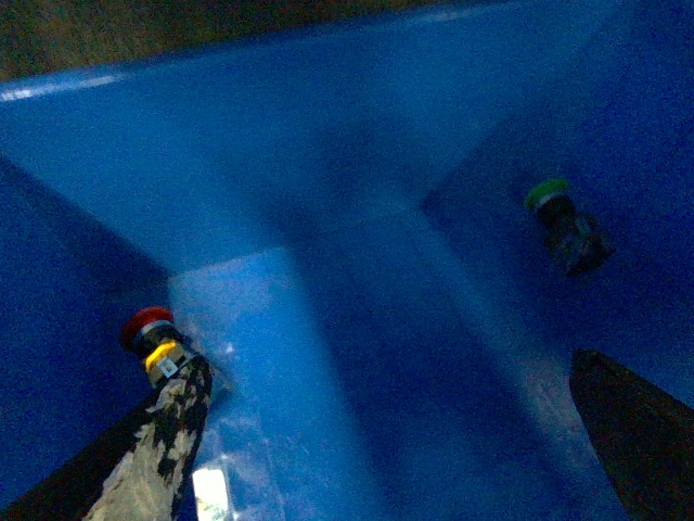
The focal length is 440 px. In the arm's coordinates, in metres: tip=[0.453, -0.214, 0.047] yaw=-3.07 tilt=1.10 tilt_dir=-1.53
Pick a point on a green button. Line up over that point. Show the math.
Green button: pixel (564, 223)
Spot straight below the gripper: (357, 477)
Offset right in the image ≈ 0.163 m
Offset up in the image ≈ 0.175 m
Image right, in the arm's axes = (cos(yaw), sin(yaw)) = (cos(-3.07), sin(-3.07)) = (-0.997, -0.072)
Image up, in the arm's axes = (-sin(yaw), cos(yaw)) = (0.072, -0.997)
Move = offset right * image right + offset up * image up = 0.163 * (-0.997, -0.072) + 0.175 * (0.072, -0.997) = (-0.150, -0.186) m
Target = tip + move = (0.453, -0.214) + (-0.150, -0.186) = (0.303, -0.400) m
Length of the move = sqrt((-0.150)^2 + (-0.186)^2) = 0.239 m
Lined up before moving (within 0.02 m)? 0.239 >= 0.02, so no
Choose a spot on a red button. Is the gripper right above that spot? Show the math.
Red button: pixel (153, 331)
Spot straight below the gripper: (357, 477)
Offset right in the image ≈ -0.128 m
Offset up in the image ≈ 0.081 m
Image right, in the arm's axes = (cos(yaw), sin(yaw)) = (cos(-3.07), sin(-3.07)) = (-0.997, -0.072)
Image up, in the arm's axes = (-sin(yaw), cos(yaw)) = (0.072, -0.997)
Move = offset right * image right + offset up * image up = -0.128 * (-0.997, -0.072) + 0.081 * (0.072, -0.997) = (0.133, -0.072) m
Target = tip + move = (0.453, -0.214) + (0.133, -0.072) = (0.586, -0.286) m
Length of the move = sqrt(0.133^2 + (-0.072)^2) = 0.151 m
Lined up (within 0.02 m)? 0.151 >= 0.02, so no
